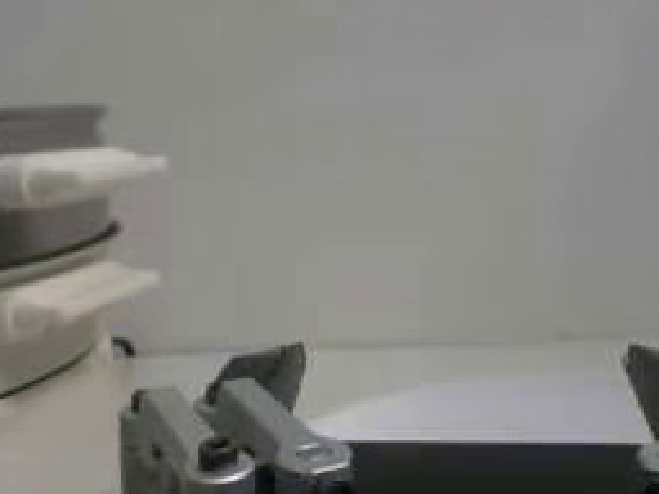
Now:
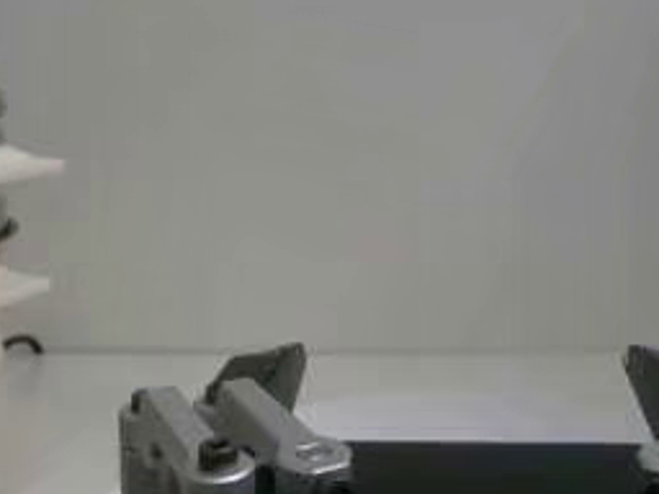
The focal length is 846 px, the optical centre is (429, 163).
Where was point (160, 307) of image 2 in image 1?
[243, 305]
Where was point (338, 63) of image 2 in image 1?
[408, 57]
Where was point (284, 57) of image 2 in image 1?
[354, 54]
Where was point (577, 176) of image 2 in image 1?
[652, 159]
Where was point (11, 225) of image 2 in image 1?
[115, 224]
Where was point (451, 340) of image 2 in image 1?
[531, 329]
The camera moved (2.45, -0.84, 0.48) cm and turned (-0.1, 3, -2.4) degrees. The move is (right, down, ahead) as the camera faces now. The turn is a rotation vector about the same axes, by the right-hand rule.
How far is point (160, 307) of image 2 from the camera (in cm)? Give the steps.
In image 1: (243, 305)
Lens distortion: small
Without the rotation = (243, 305) rotated by (0.1, -3, 2.4) degrees = (190, 296)
Shift in x = 190 − 160 = 30 px
Pixels from centre = 190 − 429 = -239 px
Depth = (focal length × move right − pixels from centre × move ahead) / shift = (846 × 2.45 − (-239) × 0.48) / 30 = (2072.7 − (-114.72)) / 30 = 2187.42 / 30 = 72.9 cm
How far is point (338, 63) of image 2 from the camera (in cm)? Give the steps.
In image 1: (408, 57)
Lens distortion: small
Without the rotation = (408, 57) rotated by (0.1, -3, 2.4) degrees = (368, 54)
Shift in x = 368 − 338 = 30 px
Pixels from centre = 368 − 429 = -61 px
Depth = (focal length × move right − pixels from centre × move ahead) / shift = (846 × 2.45 − (-61) × 0.48) / 30 = (2072.7 − (-29.28)) / 30 = 2101.98 / 30 = 70.1 cm
